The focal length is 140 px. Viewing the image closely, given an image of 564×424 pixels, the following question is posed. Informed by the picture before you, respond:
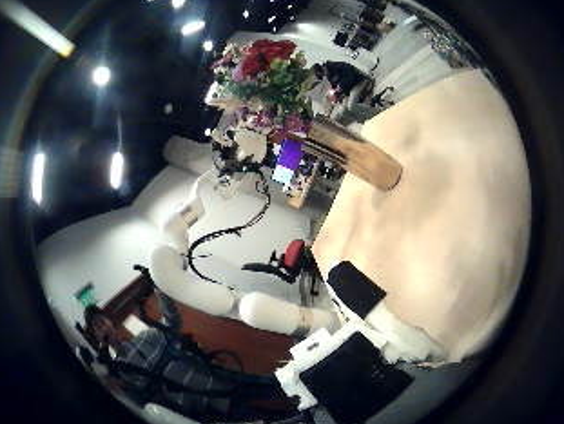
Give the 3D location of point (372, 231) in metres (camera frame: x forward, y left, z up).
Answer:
(0.344, -0.253, -0.054)

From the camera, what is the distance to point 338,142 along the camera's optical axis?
287 mm

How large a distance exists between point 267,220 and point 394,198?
267.3 cm

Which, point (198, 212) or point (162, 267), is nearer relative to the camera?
point (162, 267)

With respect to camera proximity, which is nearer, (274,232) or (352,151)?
(352,151)

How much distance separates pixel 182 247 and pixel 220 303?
0.826 feet

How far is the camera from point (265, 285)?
2069mm

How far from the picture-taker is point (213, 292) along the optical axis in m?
0.318

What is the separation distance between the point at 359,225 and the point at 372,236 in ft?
0.248

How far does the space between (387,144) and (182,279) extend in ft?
2.496

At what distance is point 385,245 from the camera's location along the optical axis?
0.927 feet

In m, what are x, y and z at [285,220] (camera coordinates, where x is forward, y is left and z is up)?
(3.034, -0.080, -0.180)

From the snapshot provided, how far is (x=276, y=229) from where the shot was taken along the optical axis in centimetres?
283.0

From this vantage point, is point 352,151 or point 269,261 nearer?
point 352,151

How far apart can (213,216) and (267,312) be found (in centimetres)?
263.3

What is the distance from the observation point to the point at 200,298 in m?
0.295

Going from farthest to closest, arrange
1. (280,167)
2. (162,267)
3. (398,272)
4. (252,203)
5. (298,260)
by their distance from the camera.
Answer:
(252,203), (280,167), (298,260), (162,267), (398,272)

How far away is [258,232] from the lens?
8.695 feet

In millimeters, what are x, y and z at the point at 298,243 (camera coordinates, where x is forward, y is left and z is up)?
(1845, -221, -429)

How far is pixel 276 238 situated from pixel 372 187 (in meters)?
2.403

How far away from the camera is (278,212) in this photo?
3.107 meters

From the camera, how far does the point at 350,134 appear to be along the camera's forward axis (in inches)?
10.85

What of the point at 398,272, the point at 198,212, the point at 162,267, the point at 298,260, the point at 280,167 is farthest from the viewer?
the point at 280,167
